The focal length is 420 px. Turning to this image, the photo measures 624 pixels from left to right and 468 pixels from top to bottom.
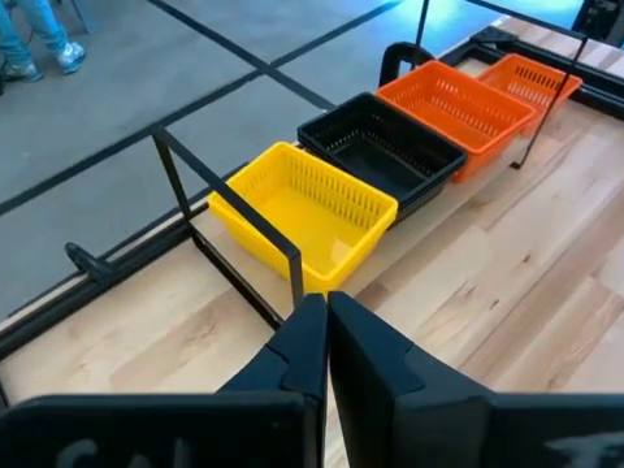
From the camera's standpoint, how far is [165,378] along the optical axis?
417mm

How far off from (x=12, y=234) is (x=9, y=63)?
3.943ft

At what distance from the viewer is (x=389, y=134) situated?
511 mm

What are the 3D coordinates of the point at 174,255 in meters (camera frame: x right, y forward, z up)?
(-0.170, 0.509, -0.027)

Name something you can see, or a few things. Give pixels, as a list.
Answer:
- black wire hoop [237,200]

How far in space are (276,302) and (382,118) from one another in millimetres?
253

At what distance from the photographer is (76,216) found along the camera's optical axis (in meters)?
1.674

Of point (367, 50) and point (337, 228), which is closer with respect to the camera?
point (337, 228)

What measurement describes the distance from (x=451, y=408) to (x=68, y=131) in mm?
2388

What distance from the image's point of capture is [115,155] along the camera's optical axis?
1902mm

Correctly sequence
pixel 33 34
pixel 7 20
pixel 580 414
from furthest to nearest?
pixel 33 34 > pixel 7 20 > pixel 580 414

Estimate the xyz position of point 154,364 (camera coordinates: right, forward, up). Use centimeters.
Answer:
(-16.5, 42.6, -13.6)

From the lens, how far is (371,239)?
38.9 cm

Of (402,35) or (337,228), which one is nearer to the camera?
(337,228)

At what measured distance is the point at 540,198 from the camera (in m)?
0.564

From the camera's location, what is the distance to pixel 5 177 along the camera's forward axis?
182.5 centimetres

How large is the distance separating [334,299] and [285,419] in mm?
66

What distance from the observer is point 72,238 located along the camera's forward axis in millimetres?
1607
